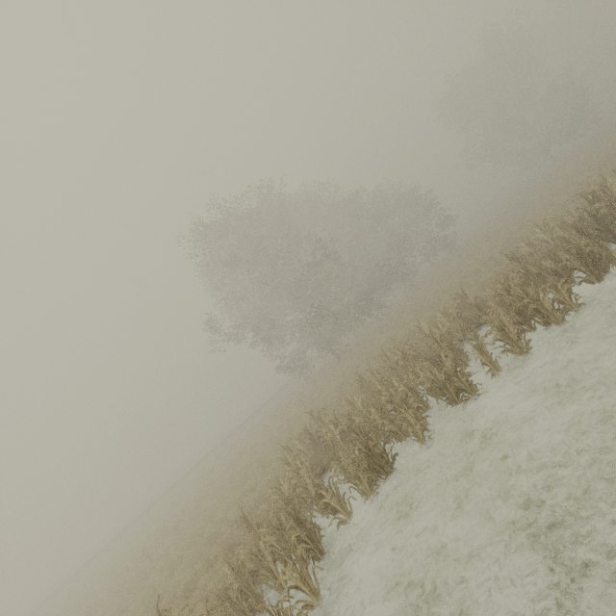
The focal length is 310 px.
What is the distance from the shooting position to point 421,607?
5.45 m

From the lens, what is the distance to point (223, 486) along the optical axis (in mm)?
19344

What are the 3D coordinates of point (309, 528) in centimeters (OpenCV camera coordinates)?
(4, 563, 786)

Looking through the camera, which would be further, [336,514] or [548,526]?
[336,514]

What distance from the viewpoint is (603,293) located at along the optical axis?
9.12m

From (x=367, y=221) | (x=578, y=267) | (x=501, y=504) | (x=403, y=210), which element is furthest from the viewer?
(x=403, y=210)

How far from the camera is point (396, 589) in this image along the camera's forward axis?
6.05 meters

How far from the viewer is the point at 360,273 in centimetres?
3009

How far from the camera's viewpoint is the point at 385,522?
306 inches

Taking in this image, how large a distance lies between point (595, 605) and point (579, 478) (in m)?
2.00

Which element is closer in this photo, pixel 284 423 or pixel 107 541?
pixel 284 423

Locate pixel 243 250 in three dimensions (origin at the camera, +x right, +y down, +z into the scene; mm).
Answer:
(-4855, -4279, 23016)

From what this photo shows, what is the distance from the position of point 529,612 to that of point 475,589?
0.90m

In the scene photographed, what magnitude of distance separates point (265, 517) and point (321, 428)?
3.35 m

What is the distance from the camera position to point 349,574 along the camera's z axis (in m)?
7.06

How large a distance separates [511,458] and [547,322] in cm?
455

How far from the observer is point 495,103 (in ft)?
111

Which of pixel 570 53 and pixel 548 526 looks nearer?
pixel 548 526

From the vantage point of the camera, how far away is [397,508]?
7898mm

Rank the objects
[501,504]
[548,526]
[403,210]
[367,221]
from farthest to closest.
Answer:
[403,210], [367,221], [501,504], [548,526]

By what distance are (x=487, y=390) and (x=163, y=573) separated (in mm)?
15784
